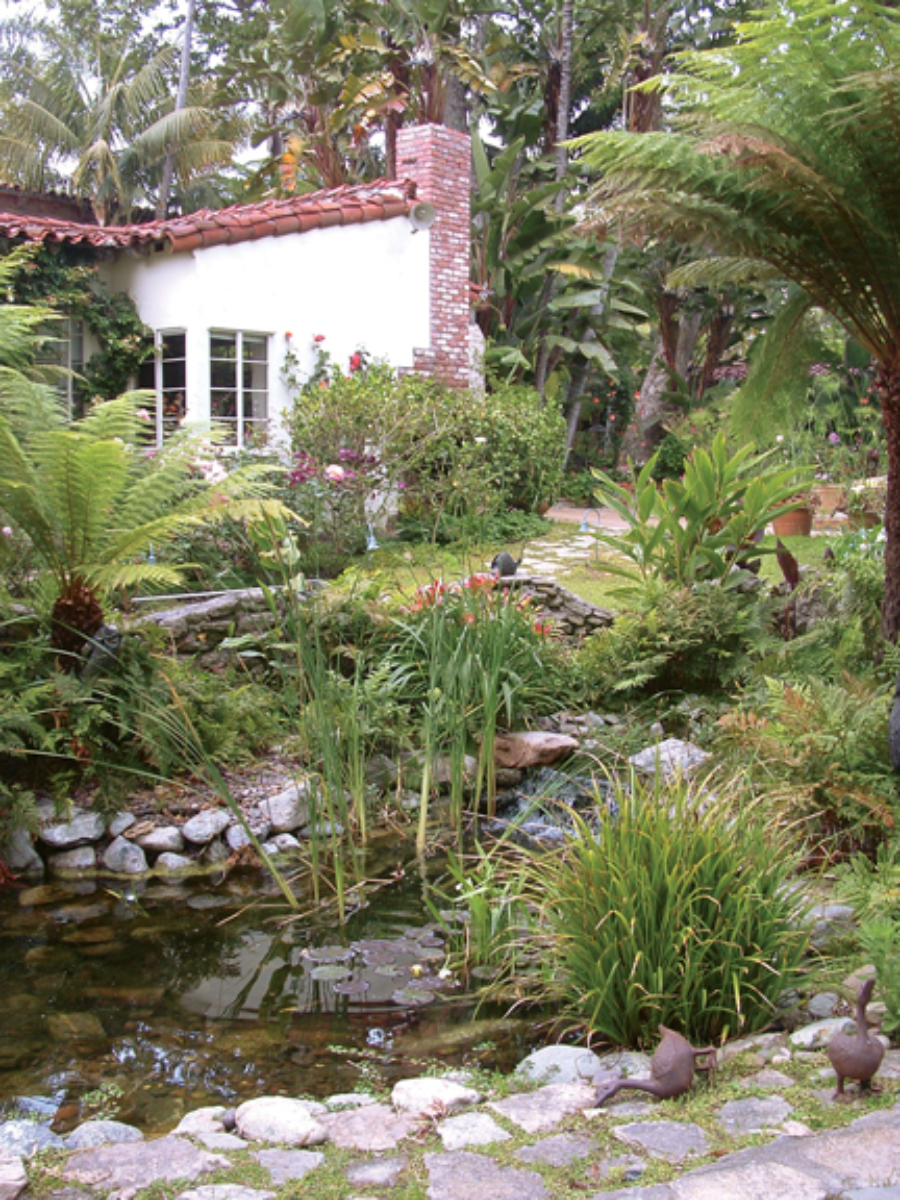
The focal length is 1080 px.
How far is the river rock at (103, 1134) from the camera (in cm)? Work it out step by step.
Edges: (63, 1142), (141, 1131)
Actual size ≈ 18.0 cm
Apparent size = √((141 - 63)² + (1142 - 1131)²) = 79 px
Depth = focal length × actual size / apparent size = 1080 × 18.0 / 79 = 246.1 cm
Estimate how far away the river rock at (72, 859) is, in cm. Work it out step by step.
Edges: (48, 868), (96, 856)
Actual size ≈ 20.9 cm
Apparent size = √((96 - 48)² + (868 - 856)²) = 49 px
Depth = focal length × actual size / apparent size = 1080 × 20.9 / 49 = 460.7 cm
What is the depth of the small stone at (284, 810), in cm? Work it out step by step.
Edges: (290, 784), (289, 832)
Actual size ≈ 22.0 cm
Apparent size = √((290 - 289)² + (832 - 784)²) = 48 px
Depth = focal length × actual size / apparent size = 1080 × 22.0 / 48 = 495.0 cm
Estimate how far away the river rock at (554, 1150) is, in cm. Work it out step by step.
Edges: (521, 1160), (591, 1141)
Actual size ≈ 14.8 cm
Apparent size = √((591 - 521)² + (1160 - 1141)²) = 73 px
Depth = focal length × actual size / apparent size = 1080 × 14.8 / 73 = 219.0 cm
